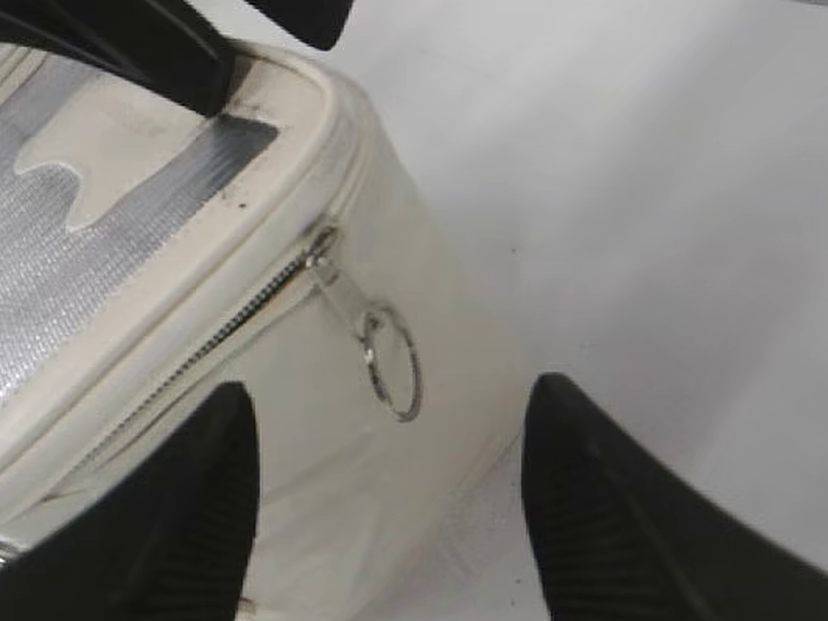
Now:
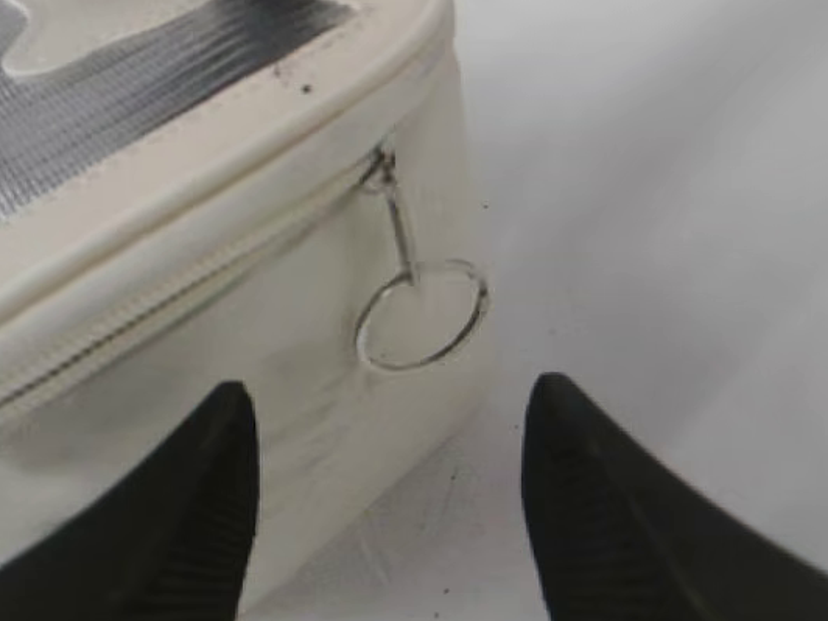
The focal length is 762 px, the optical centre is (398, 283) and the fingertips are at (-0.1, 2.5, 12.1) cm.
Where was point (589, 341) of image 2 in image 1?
[615, 349]
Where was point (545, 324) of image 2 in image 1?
[575, 339]
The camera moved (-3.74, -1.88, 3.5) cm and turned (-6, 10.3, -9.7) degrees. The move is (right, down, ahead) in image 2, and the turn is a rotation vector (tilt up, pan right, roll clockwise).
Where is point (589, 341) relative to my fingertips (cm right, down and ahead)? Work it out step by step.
In image 1: (615, 349)
Lens distortion: small
Corrected for the turn = (615, 349) rotated by (6, -10.3, 9.7) degrees = (465, 291)
Shift in x = 465 − 589 = -124 px
Pixels from centre = 465 − 398 = 67 px
Depth = (focal length × move right − pixels from centre × move ahead) ÷ shift = (762 × (-3.74) − 67 × 3.5) ÷ (-124) = (-2849.88 − 234.5) ÷ (-124) = -3084.38 ÷ (-124) = 24.9 cm
Right of the camera = (x − centre x) × depth ÷ focal length = (589 − 398) × 24.9 ÷ 762 = 6.2 cm
Down from the camera = (y − centre y) × depth ÷ focal length = (341 − 283) × 24.9 ÷ 762 = 1.9 cm
From the fingertips = (right, down, depth) − fingertips = (6.2, 1.9, 24.9) − (-0.1, 2.5, 12.1) = (6.3, -0.6, 12.8) cm
Would closing now pinch that exact spot? no
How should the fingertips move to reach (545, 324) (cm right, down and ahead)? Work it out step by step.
In image 1: (575, 339)
Lens distortion: small
Corrected for the turn = (575, 339) rotated by (6, -10.3, 9.7) degrees = (430, 276)
Shift in x = 430 − 545 = -115 px
Pixels from centre = 430 − 398 = 32 px
Depth = (focal length × move right − pixels from centre × move ahead) ÷ shift = (762 × (-3.74) − 32 × 3.5) ÷ (-115) = (-2849.88 − 112) ÷ (-115) = -2961.88 ÷ (-115) = 25.8 cm
Right of the camera = (x − centre x) × depth ÷ focal length = (545 − 398) × 25.8 ÷ 762 = 5.0 cm
Down from the camera = (y − centre y) × depth ÷ focal length = (324 − 283) × 25.8 ÷ 762 = 1.4 cm
From the fingertips = (right, down, depth) − fingertips = (5.0, 1.4, 25.8) − (-0.1, 2.5, 12.1) = (5.1, -1.1, 13.7) cm
Would closing now pinch that exact spot? no
